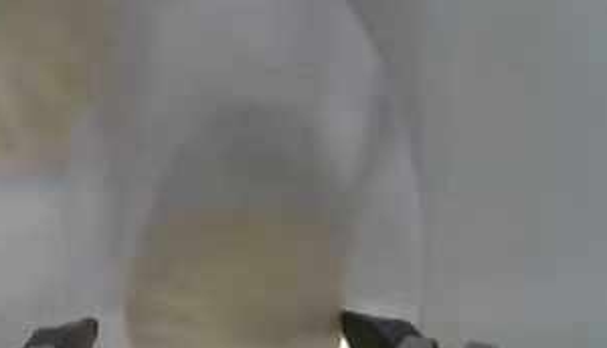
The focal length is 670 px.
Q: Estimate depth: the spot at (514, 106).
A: 27.9 centimetres
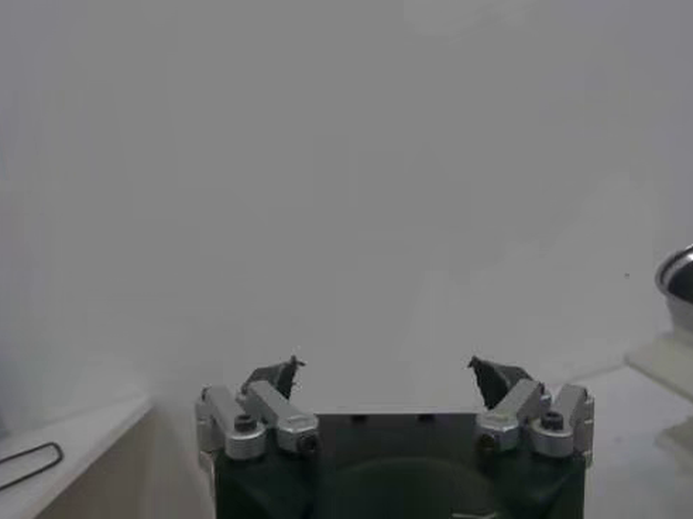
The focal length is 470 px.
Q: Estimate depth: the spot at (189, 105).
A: 62.9 centimetres
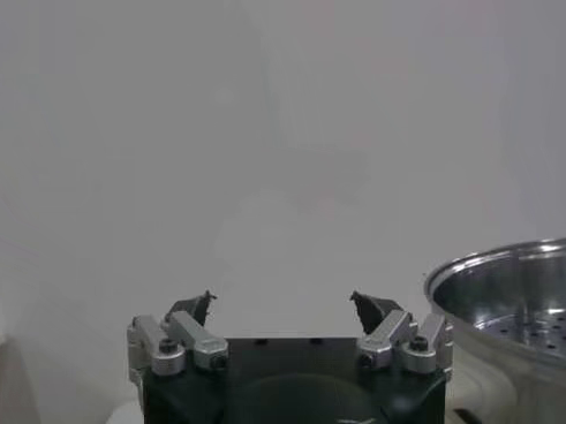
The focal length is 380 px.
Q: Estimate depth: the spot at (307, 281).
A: 64.6 centimetres
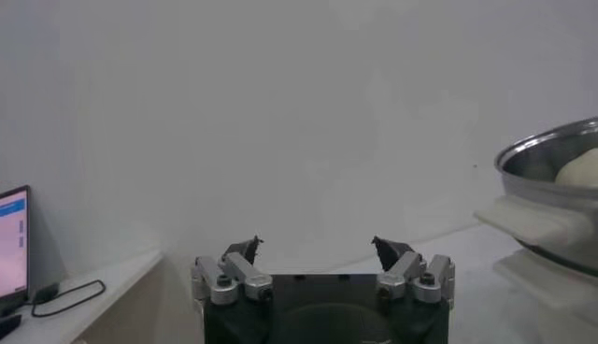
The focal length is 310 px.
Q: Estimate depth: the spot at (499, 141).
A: 64.2 centimetres
